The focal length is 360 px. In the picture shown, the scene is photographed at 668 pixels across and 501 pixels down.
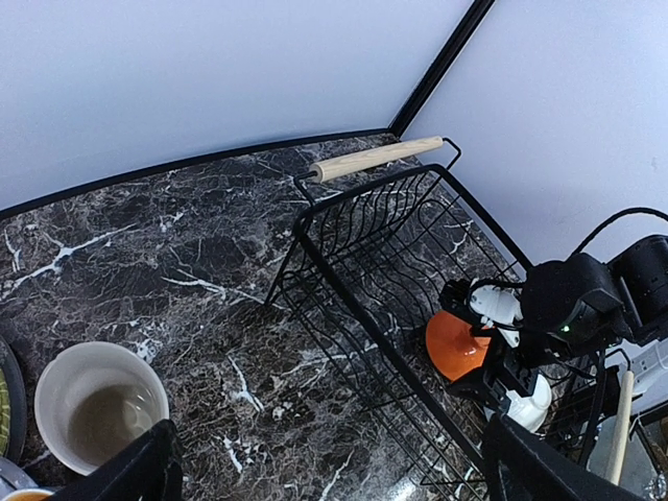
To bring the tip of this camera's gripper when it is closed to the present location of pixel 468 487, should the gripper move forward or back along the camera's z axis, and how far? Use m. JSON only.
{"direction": "back", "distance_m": 0.028}

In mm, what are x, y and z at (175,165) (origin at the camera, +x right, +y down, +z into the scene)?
(-229, -132, 506)

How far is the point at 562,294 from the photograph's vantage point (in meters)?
0.227

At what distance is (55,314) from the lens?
31.3 centimetres

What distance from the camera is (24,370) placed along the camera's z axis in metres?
0.264

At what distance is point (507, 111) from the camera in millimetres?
692

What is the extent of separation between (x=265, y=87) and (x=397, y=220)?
0.327 metres

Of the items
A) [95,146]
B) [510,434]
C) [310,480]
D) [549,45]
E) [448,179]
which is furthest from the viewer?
[549,45]

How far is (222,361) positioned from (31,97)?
377mm

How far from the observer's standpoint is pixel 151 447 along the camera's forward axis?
75mm

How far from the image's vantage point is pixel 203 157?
54.0cm

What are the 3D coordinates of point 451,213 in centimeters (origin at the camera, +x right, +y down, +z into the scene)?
(27.4, -8.3, 74.3)

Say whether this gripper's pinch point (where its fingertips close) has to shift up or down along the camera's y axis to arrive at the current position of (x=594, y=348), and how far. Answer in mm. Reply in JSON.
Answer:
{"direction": "down", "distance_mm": 34}

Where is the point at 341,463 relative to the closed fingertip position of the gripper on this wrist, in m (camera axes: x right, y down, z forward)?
(0.016, 0.183, 0.261)

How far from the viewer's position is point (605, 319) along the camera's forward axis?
0.229m

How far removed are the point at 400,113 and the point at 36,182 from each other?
0.818 meters

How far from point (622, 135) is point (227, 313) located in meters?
0.780

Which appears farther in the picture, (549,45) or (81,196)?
(549,45)

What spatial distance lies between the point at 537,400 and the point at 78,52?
710mm

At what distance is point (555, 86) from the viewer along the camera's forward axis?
58.9 centimetres

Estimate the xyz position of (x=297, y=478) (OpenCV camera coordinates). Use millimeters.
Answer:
(-29, 239, 326)

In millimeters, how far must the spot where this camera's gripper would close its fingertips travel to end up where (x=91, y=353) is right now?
198

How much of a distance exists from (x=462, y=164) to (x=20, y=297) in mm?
902

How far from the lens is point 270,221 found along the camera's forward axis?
20.40 inches

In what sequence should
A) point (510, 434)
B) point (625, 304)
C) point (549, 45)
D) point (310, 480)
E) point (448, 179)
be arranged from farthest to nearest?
1. point (549, 45)
2. point (448, 179)
3. point (310, 480)
4. point (625, 304)
5. point (510, 434)

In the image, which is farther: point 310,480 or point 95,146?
point 95,146

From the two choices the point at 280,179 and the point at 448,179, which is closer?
the point at 448,179
